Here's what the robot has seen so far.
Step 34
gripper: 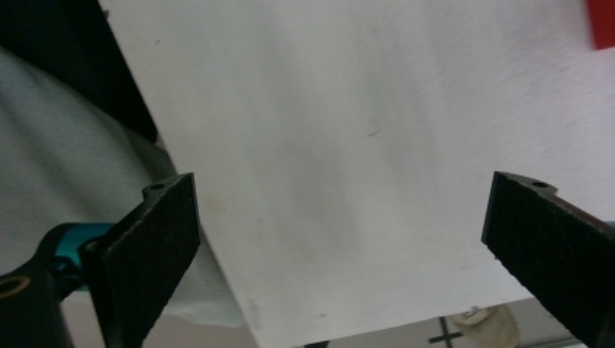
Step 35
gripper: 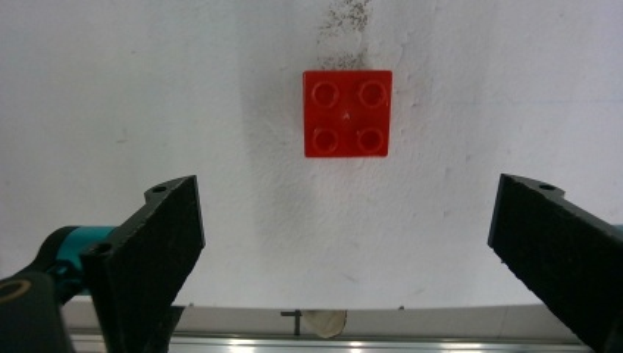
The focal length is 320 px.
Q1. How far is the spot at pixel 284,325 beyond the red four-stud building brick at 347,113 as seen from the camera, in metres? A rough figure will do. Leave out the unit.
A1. 0.81

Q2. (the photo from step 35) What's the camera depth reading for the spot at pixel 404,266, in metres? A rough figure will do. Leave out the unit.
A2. 0.18

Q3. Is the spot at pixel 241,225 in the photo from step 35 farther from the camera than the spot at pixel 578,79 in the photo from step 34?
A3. yes

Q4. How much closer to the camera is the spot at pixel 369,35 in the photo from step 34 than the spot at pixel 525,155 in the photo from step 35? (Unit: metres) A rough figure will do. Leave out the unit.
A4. 0.03

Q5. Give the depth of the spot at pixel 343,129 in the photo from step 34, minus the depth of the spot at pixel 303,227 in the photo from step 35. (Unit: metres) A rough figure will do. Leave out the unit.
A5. -0.03

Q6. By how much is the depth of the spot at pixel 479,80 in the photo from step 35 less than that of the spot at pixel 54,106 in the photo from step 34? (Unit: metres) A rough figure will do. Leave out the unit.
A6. 0.06

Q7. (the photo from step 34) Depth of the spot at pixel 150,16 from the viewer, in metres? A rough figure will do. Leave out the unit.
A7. 0.14

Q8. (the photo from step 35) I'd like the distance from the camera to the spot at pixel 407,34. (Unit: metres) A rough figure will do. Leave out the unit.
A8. 0.14

